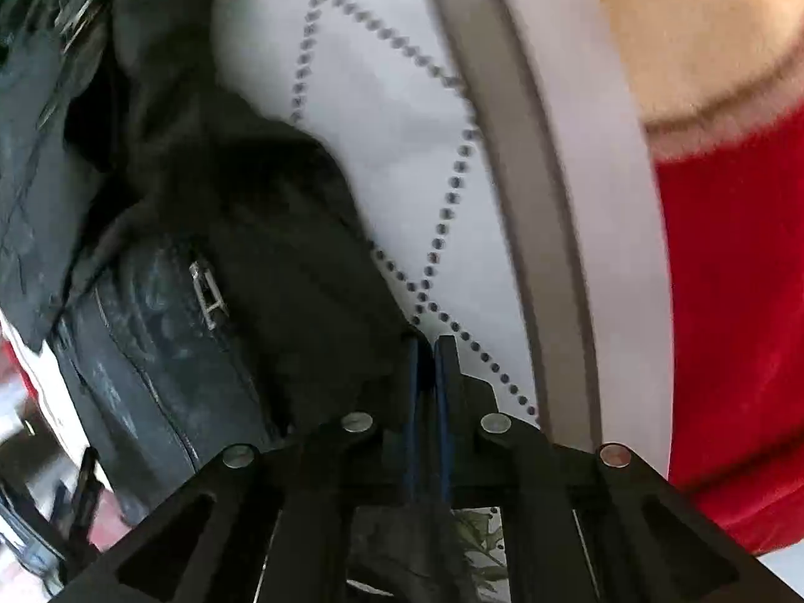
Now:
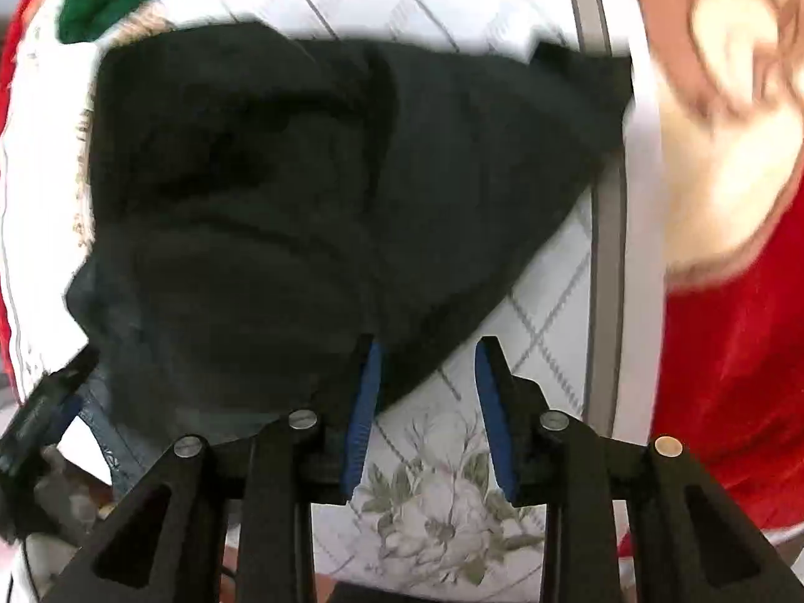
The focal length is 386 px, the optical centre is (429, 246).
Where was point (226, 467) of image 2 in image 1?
on the gripper
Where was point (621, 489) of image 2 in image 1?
on the gripper
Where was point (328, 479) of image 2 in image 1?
on the gripper
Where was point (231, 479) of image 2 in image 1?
on the gripper
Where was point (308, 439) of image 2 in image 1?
on the gripper
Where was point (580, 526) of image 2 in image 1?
on the gripper
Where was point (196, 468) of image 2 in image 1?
on the gripper
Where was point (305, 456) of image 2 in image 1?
on the gripper
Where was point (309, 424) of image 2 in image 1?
on the gripper
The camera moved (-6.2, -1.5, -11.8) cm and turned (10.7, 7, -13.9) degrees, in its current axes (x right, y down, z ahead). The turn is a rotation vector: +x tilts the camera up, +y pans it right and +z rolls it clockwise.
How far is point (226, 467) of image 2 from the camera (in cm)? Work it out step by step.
Same point in image 1: it moves with the camera, so can't triangulate
Estimated depth ≈ 6.7 cm
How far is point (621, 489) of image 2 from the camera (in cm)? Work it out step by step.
Same point in image 1: it moves with the camera, so can't triangulate
Estimated depth ≈ 6.6 cm
